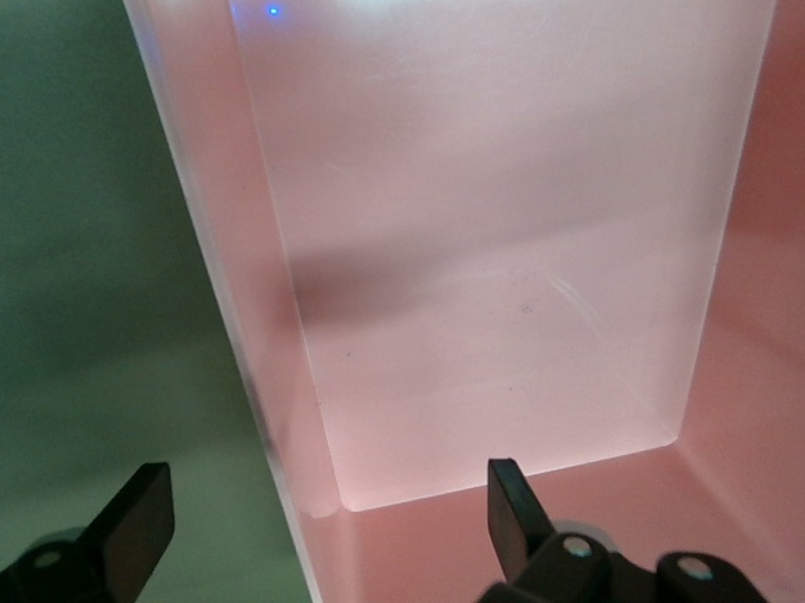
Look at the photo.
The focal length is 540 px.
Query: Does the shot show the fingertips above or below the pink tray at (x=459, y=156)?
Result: Below.
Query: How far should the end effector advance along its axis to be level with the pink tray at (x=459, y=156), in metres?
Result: 0.08 m.
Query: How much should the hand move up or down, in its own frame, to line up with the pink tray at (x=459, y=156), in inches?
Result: 4 in up.
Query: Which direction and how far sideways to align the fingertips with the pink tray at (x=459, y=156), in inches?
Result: 2 in to the right.
